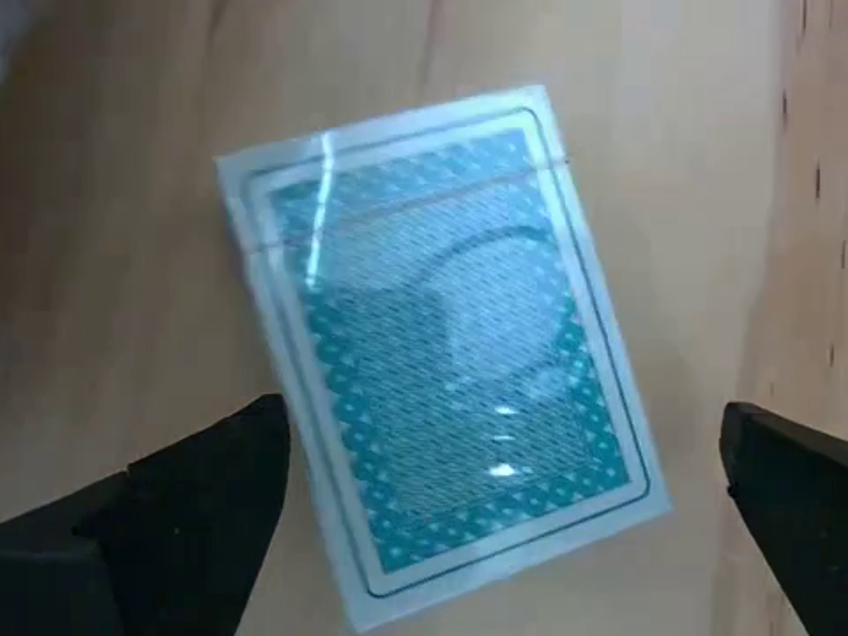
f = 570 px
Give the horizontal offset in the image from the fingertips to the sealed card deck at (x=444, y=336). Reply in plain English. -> Relative to the jaws, the side-to-side position of the sealed card deck at (x=444, y=336) is 1.2 cm to the left.
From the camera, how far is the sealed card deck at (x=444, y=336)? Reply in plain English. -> The sealed card deck at (x=444, y=336) sits 10.3 cm from the camera.
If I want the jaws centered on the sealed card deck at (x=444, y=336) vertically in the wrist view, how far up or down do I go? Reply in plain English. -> The TCP, moving up or down in the tool frame to center on the sealed card deck at (x=444, y=336), needs to go 1.8 cm up.
